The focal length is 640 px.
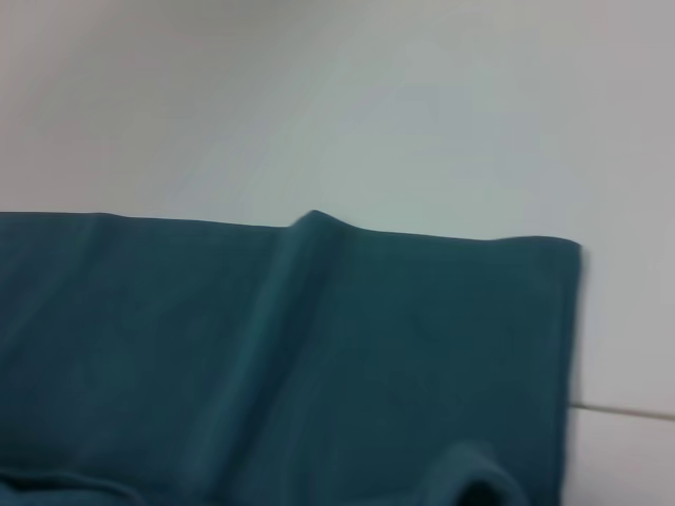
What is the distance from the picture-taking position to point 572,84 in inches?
21.39

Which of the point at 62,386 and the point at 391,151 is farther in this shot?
the point at 391,151

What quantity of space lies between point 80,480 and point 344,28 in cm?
52.0

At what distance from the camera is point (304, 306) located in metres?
0.40

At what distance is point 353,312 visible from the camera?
39.2 cm

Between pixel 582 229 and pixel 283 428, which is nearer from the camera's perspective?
pixel 283 428

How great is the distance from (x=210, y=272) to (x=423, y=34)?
36.2cm

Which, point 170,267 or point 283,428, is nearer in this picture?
point 283,428

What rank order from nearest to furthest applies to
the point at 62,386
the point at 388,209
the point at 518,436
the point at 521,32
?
the point at 518,436
the point at 62,386
the point at 388,209
the point at 521,32

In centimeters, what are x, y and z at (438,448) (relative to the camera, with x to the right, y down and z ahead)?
(4.7, 9.7, 32.1)

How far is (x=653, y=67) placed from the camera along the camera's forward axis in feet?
1.78

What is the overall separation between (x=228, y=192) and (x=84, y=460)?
9.11 inches

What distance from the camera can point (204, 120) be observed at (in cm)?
59.5

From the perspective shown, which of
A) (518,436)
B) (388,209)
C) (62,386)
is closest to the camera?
(518,436)

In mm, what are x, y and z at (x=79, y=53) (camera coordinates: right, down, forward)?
(-303, -233, 743)

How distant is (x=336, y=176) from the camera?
1.644 feet

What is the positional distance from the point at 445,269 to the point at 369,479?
0.481ft

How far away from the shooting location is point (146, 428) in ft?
1.17

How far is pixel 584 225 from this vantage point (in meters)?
0.42

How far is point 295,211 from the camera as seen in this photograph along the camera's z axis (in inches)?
18.82

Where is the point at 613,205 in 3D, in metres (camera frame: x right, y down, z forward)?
(0.181, -0.034, 0.432)

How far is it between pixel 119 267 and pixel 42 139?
0.23 m

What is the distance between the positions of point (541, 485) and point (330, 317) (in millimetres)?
152
